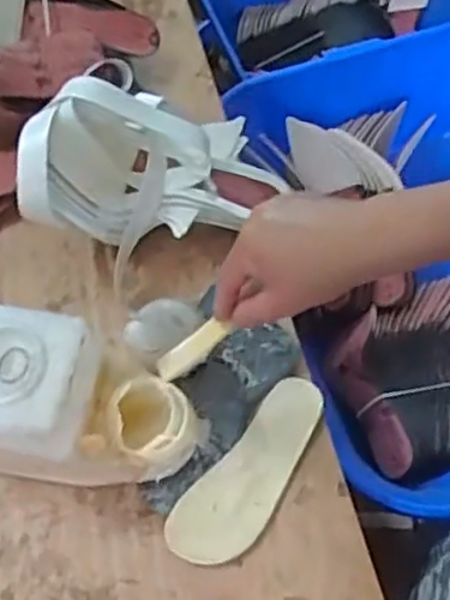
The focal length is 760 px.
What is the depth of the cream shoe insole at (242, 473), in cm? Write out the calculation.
Endpoints: (320, 390), (178, 557)
True size ≈ 18.7 cm
Size in the image = √((320 - 178)² + (557 - 390)²) = 219 px
Depth = focal length · true size / size in the image = 760 · 18.7 / 219 = 64.9 cm
